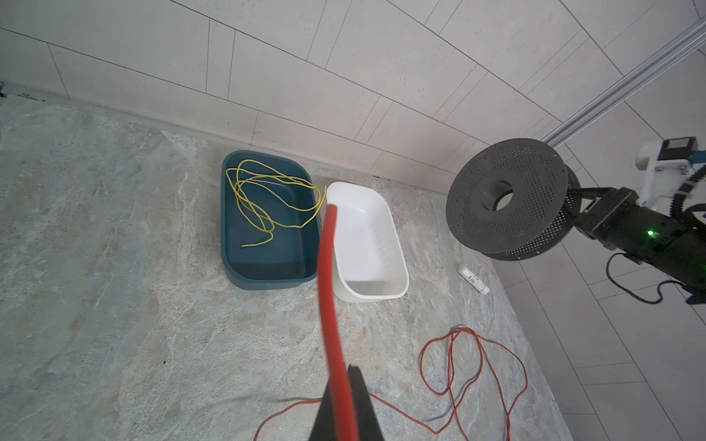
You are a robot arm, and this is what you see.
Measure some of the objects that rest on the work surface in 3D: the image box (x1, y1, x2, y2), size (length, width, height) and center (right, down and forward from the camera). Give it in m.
- white plastic bin: [327, 182, 409, 302]; [0.254, 0.159, 0.059]; [0.017, 0.047, 0.530] m

